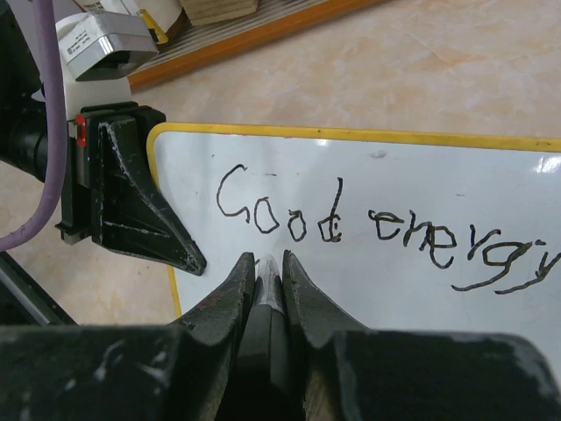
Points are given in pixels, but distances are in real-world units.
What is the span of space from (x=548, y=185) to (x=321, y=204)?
10.8 centimetres

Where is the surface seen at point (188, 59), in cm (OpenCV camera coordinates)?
(-12.6, -21.1, 46.6)

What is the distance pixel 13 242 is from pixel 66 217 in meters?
0.069

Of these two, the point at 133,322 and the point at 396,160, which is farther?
the point at 133,322

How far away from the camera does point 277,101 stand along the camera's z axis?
419 millimetres

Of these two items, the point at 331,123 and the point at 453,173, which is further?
the point at 331,123

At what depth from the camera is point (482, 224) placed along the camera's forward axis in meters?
0.169

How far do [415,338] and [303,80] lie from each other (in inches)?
16.49

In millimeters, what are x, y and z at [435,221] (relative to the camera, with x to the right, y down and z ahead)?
(80, 4, 177)

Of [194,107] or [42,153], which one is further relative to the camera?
[194,107]

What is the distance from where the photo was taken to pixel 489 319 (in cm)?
18.2

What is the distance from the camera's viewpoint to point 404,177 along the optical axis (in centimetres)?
17.6

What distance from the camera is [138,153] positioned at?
23.3 centimetres

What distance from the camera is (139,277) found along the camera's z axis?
1.267 feet

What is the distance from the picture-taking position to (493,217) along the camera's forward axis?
166 mm

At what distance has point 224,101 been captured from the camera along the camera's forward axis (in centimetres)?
44.7

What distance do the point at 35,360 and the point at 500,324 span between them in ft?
0.685

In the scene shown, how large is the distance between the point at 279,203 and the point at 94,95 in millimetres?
140

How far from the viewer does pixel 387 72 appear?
384mm

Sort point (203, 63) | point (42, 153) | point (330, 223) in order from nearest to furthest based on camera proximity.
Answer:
point (330, 223)
point (42, 153)
point (203, 63)

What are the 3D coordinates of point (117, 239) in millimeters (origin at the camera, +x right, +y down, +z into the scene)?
(-122, 20, 255)

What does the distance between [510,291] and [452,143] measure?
0.082m

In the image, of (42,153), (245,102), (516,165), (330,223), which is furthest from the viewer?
(245,102)
